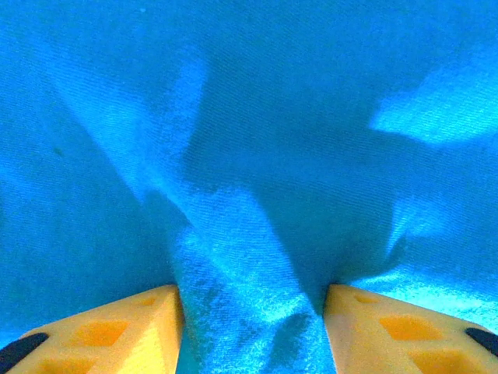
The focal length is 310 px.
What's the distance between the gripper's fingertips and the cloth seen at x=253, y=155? The gap is 4.6 cm.
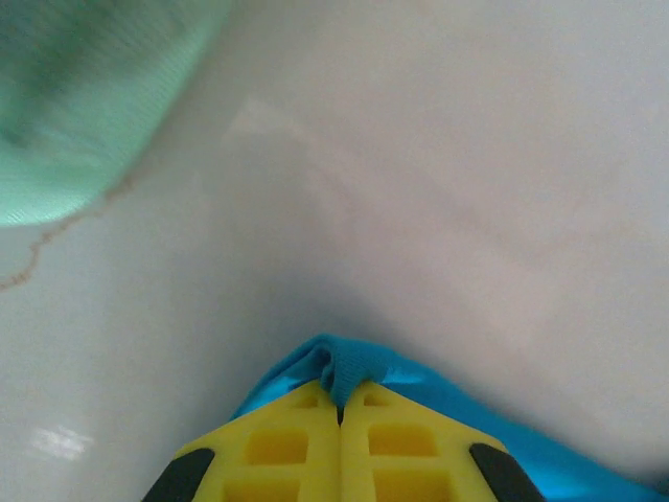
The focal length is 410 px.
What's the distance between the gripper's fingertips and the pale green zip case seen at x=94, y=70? The gap is 9.2 cm.
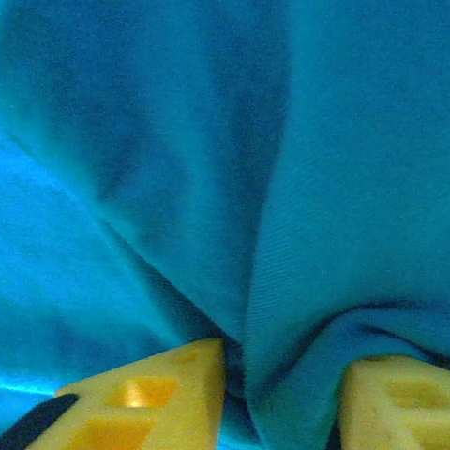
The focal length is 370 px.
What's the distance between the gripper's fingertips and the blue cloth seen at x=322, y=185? The gap is 4.9 cm.
